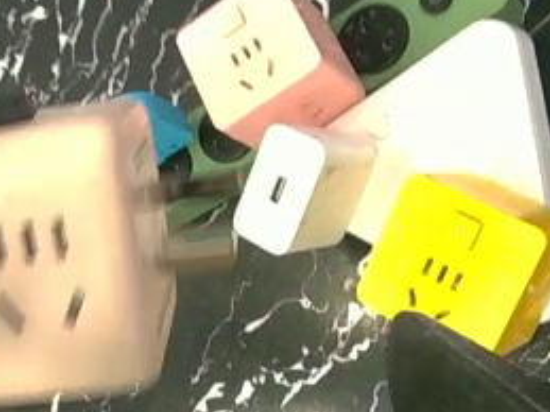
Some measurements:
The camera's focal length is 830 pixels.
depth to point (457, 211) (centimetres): 33
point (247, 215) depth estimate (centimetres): 38
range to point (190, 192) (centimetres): 46
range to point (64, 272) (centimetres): 16
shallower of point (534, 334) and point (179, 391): point (534, 334)
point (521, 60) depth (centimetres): 38
